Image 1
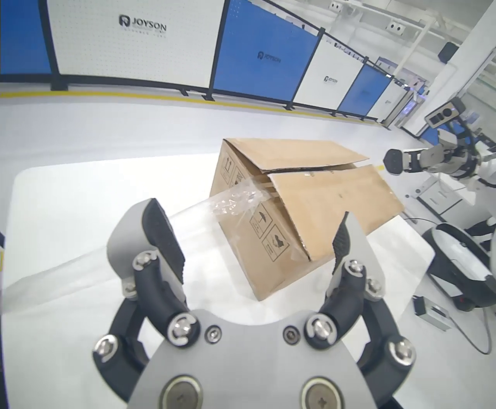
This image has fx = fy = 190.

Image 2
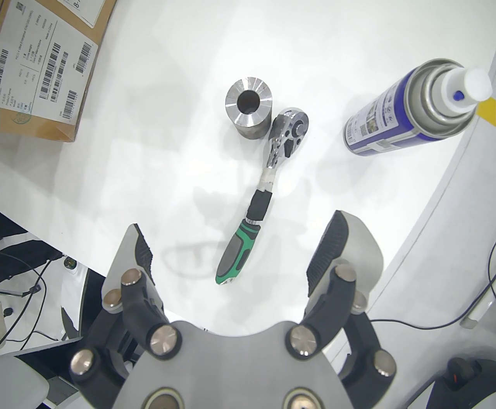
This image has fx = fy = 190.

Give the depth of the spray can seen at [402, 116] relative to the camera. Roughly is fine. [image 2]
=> Depth: 0.10 m.
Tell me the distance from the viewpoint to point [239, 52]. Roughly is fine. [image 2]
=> Close to 0.19 m.
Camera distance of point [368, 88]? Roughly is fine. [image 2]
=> It's roughly 0.17 m from the lens.
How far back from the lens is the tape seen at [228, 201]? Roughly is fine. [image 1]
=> The depth is 0.25 m.
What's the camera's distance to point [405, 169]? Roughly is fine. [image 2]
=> Approximately 0.18 m.
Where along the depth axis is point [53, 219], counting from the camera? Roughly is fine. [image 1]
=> Roughly 0.29 m from the viewpoint.
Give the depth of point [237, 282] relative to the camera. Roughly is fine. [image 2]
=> 0.23 m or so.
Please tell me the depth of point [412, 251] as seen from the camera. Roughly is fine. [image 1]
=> That's 0.56 m.
